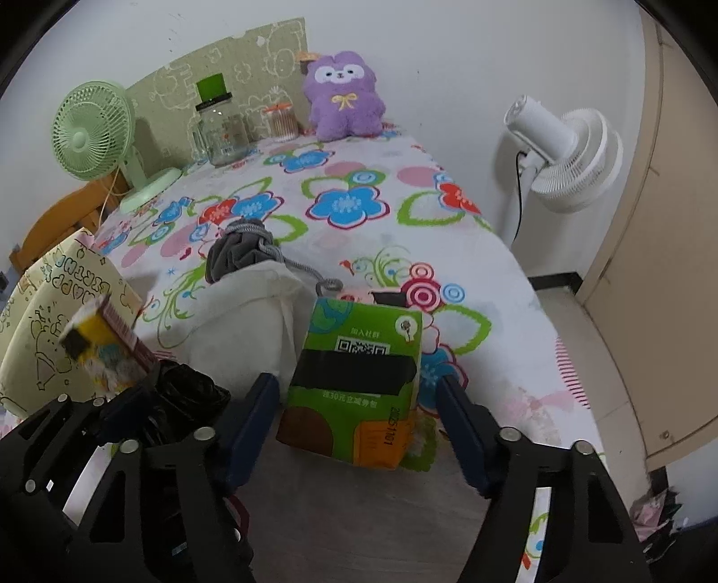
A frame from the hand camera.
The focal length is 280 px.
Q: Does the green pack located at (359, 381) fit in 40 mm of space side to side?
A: No.
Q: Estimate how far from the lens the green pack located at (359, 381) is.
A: Somewhere near 113 mm.
